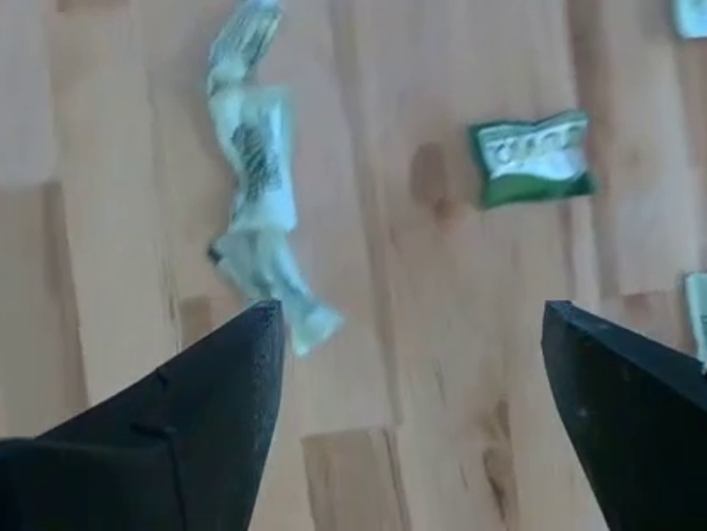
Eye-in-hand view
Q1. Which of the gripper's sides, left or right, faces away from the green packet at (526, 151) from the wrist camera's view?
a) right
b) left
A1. b) left

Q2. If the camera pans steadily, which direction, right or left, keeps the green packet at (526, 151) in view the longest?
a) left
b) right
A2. b) right

